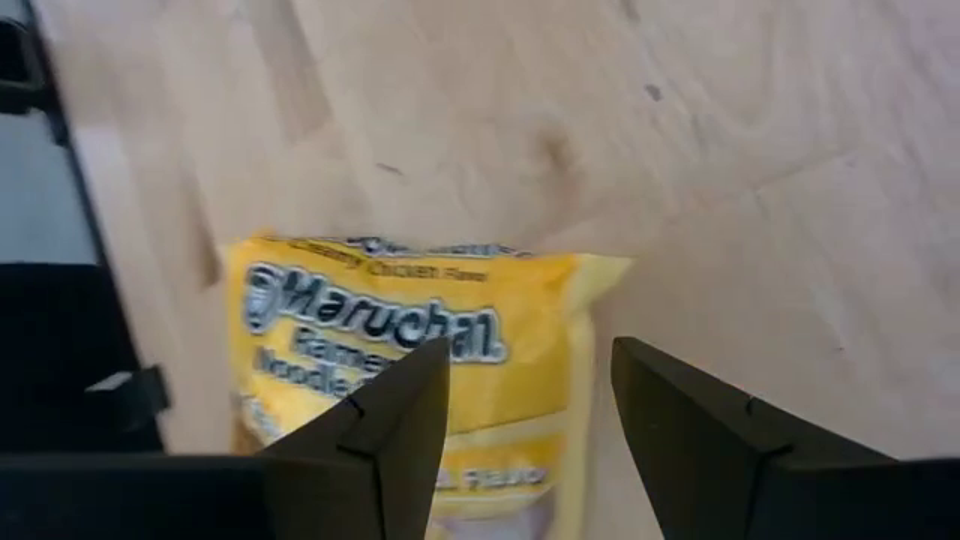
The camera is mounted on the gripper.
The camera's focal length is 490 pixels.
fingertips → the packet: 2 inches
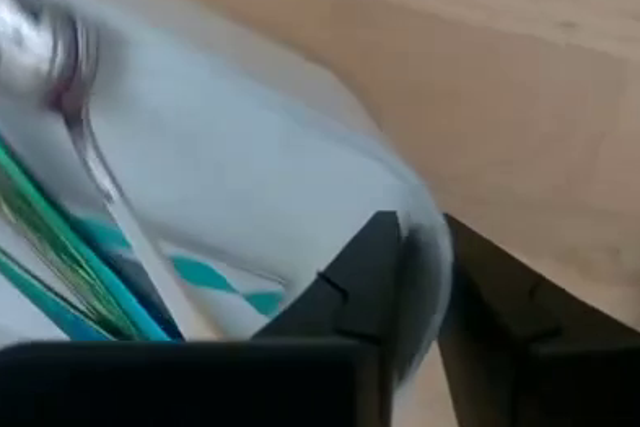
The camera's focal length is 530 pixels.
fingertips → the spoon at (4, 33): 5 inches
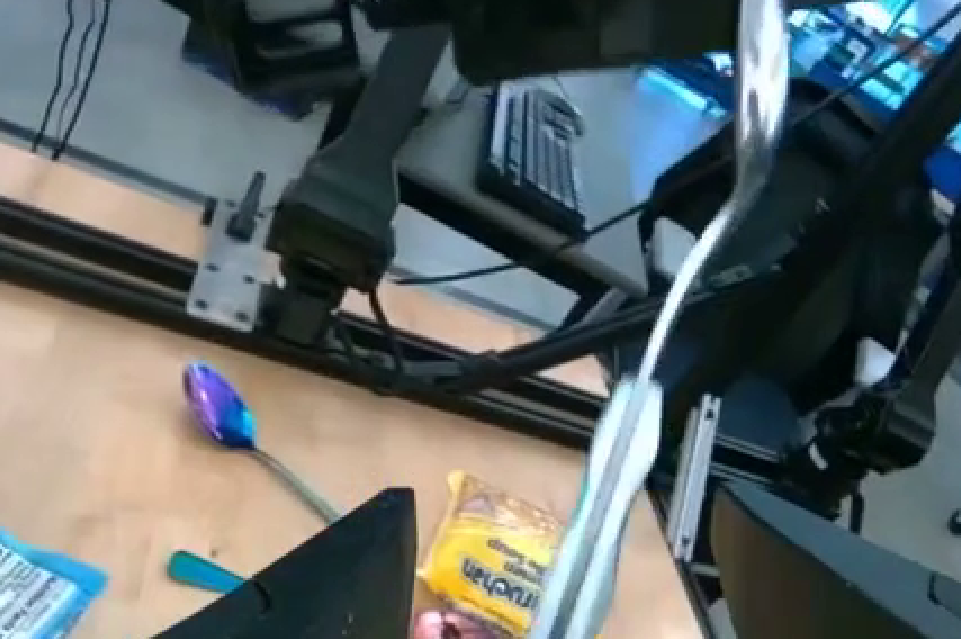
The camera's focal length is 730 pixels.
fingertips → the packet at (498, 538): 16 inches
